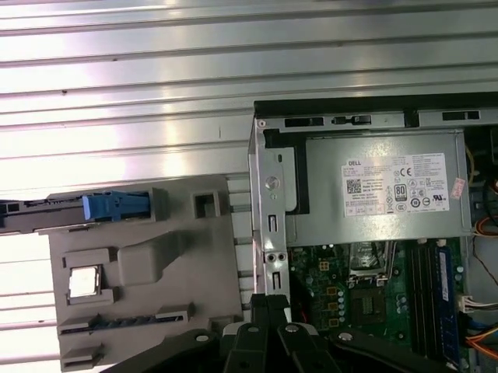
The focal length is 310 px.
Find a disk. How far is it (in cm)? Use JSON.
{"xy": [113, 206], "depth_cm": 23.8}
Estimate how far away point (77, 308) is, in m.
0.359
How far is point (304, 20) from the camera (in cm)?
39.1
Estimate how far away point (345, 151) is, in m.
0.222
